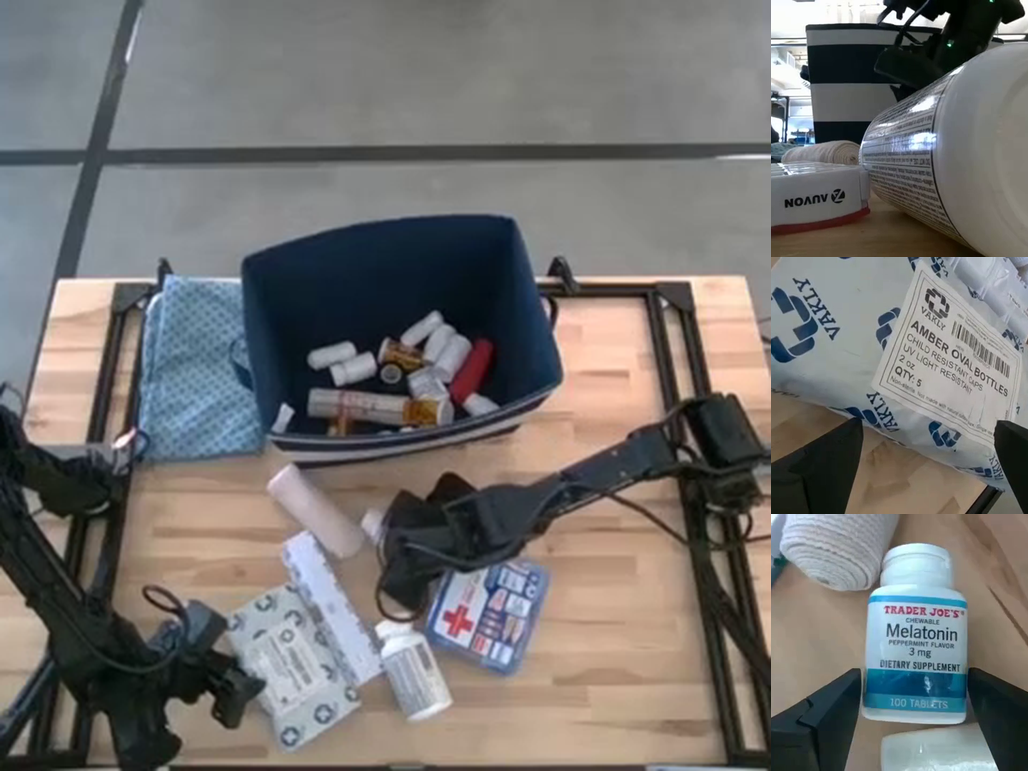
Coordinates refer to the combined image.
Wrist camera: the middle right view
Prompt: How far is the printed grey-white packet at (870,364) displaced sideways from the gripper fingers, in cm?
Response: 2.6 cm left

